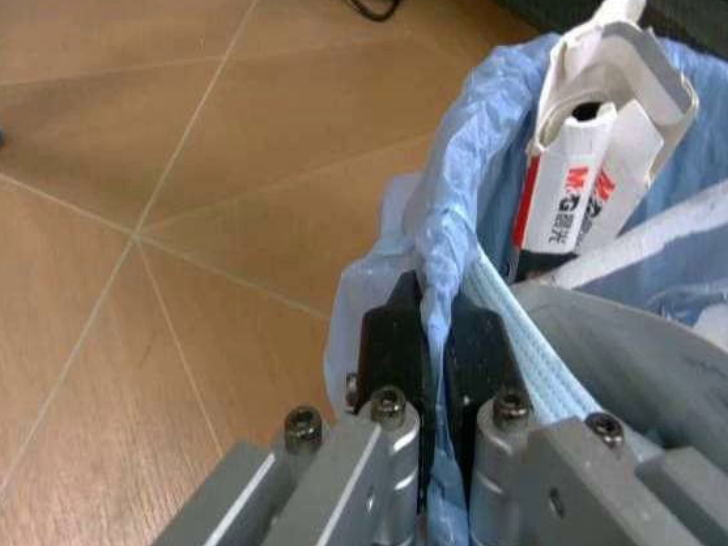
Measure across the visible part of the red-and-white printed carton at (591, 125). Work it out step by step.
Physical size ≈ 4.5 cm
Endpoints: (537, 112), (676, 146)
Apparent size = sqrt((676 - 537)^2 + (146 - 112)^2) = 143 px
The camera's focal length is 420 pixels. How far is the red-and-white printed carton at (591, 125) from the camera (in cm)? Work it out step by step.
Distance from the camera = focal length * physical size / apparent size = 420 * 4.5 / 143 = 13.2 cm
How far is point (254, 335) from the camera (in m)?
0.361
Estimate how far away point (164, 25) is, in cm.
45.7
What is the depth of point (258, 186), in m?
0.420
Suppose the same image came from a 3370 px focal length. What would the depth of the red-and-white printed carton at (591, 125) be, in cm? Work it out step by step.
Distance from the camera = focal length * physical size / apparent size = 3370 * 4.5 / 143 = 106.0 cm
